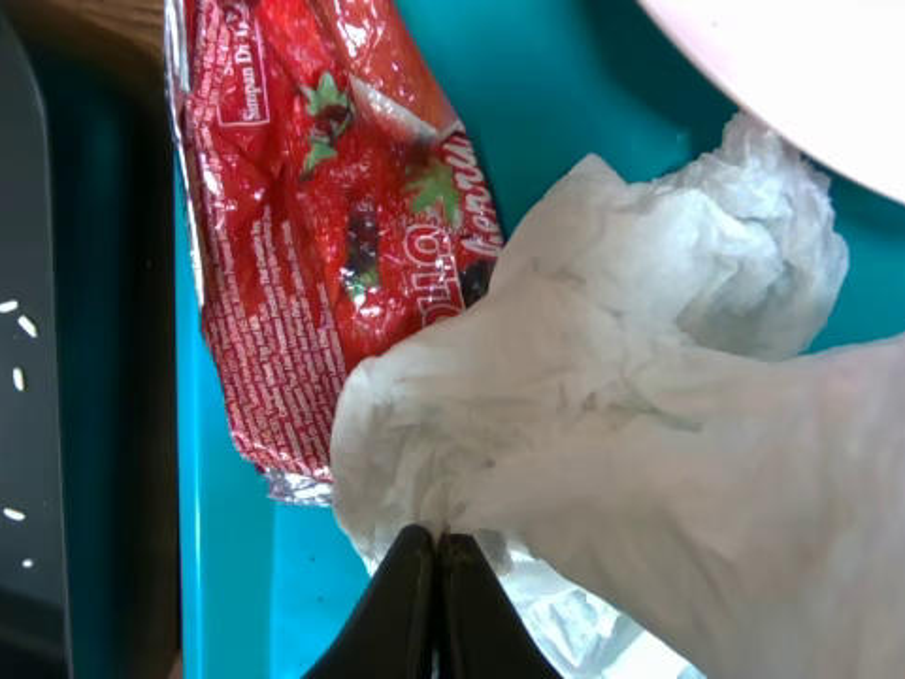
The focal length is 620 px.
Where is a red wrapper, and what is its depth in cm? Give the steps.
Pixel: (349, 236)
Endpoints: (200, 248), (492, 210)
Size in pixels = sqrt((492 - 200)^2 + (248 - 210)^2) = 294 px
Actual size ≈ 4.8 cm
Distance = focal length * actual size / size in pixels = 620 * 4.8 / 294 = 10.1 cm
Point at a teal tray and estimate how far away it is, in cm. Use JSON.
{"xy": [572, 83], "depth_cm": 10.3}
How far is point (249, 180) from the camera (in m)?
0.095
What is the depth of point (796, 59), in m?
0.079
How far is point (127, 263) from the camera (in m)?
0.127
